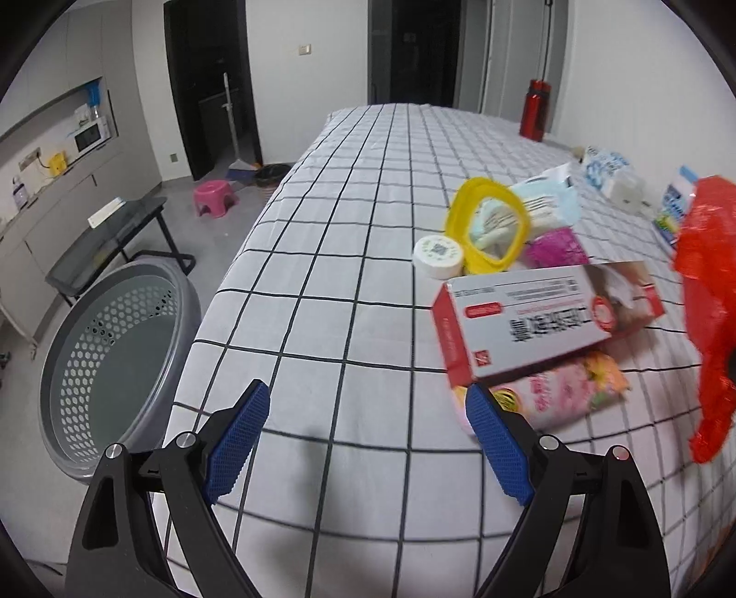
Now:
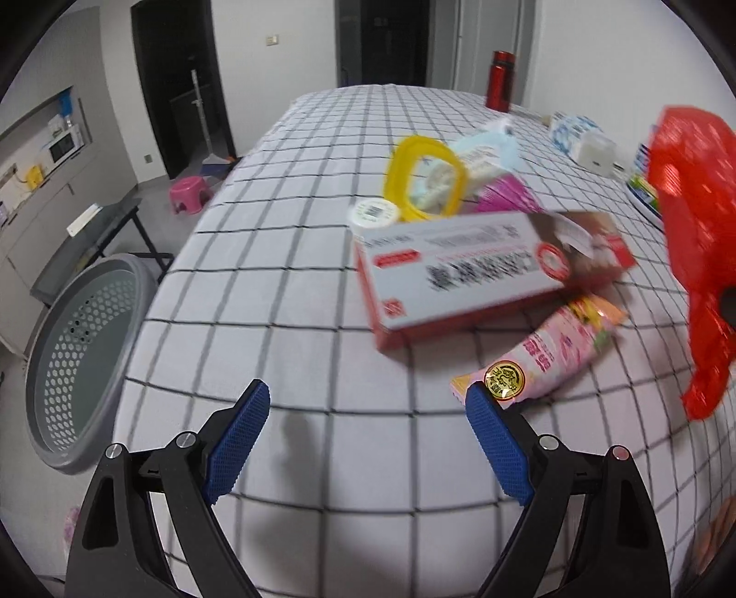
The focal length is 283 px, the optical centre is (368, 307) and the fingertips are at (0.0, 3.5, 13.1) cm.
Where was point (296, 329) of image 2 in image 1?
[370, 367]
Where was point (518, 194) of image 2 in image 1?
[567, 240]
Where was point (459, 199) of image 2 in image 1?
[521, 245]
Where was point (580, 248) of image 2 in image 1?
[624, 300]
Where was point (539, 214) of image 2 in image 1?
[591, 267]
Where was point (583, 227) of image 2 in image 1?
[626, 279]
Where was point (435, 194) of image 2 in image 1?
[494, 235]
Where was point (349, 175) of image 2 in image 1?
[403, 204]
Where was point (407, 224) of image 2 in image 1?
[489, 275]
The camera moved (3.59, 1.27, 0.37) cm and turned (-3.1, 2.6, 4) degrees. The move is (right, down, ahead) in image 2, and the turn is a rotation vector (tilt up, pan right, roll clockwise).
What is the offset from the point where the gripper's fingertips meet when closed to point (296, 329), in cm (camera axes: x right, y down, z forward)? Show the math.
In image 1: (370, 367)
Lens distortion: small
Corrected for the turn = (370, 367) rotated by (3.1, -2.6, -4) degrees = (361, 351)
Parallax in x = 361 − 296 = 65 px
Pixels from centre = 361 − 368 = -7 px
Depth = (focal length × move right − pixels from centre × move ahead) ÷ parallax = (283 × 3.59 − (-7) × 0.37) ÷ 65 = (1015.97 − (-2.59)) ÷ 65 = 1018.56 ÷ 65 = 15.7 cm
Right of the camera = (x − centre x) × depth ÷ focal length = (296 − 368) × 15.7 ÷ 283 = -4.0 cm
Down from the camera = (y − centre y) × depth ÷ focal length = (329 − 307) × 15.7 ÷ 283 = 1.2 cm
Offset = (right, down, depth) − fingertips = (-4.0, 1.2, 15.7) − (0.0, 3.5, 13.1) = (-4.0, -2.3, 2.6) cm
Would the fingertips close on that exact spot? no
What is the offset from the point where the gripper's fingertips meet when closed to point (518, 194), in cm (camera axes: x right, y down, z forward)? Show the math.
In image 1: (567, 240)
Lens distortion: too large to triangulate
Estimated depth ≈ 19.8 cm
Right of the camera ≈ 12.5 cm
Down from the camera ≈ -9.4 cm
Offset = (right, down, depth) − fingertips = (12.5, -9.4, 19.8) − (0.0, 3.5, 13.1) = (12.5, -12.9, 6.7) cm
Would the fingertips close on that exact spot? no
